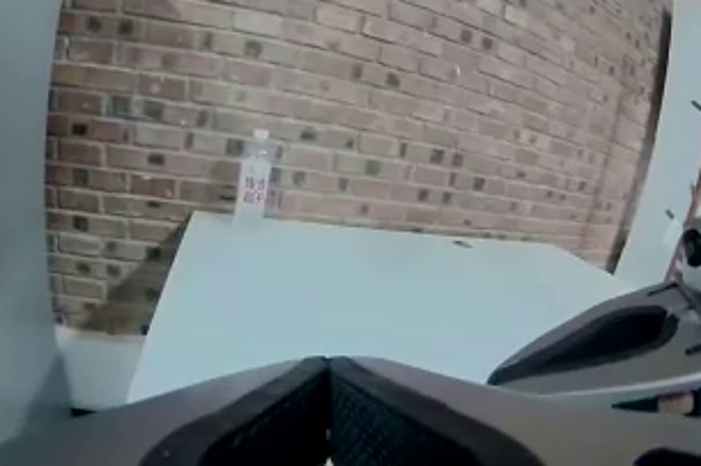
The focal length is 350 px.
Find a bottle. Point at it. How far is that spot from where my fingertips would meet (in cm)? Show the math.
Where the fingertips would meet: at (343, 353), depth ≈ 11.0 cm
Bottle: at (253, 191), depth ≈ 71.6 cm
Forward = object depth − fingertip depth = 71.6 − 11.0 = 60.6 cm
Right of the fingertips ≈ -14.5 cm
Down from the fingertips ≈ -5.8 cm
Distance = √(forward² + right² + down²) = √(60.6² + (-14.5)² + (-5.8)²) = 62.6 cm
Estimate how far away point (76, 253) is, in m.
0.75
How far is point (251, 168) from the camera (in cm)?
70.5
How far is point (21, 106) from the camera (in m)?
0.49
